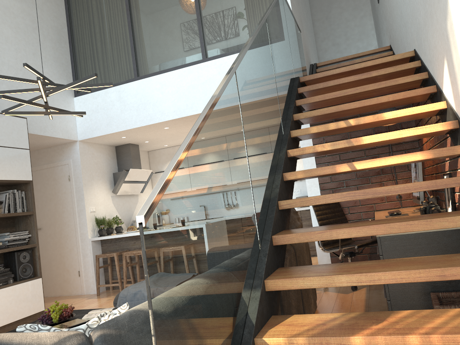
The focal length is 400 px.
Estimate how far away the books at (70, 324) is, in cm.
285.3
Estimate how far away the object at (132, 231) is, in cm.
636.0
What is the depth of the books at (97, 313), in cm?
315.5
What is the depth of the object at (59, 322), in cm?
310.4
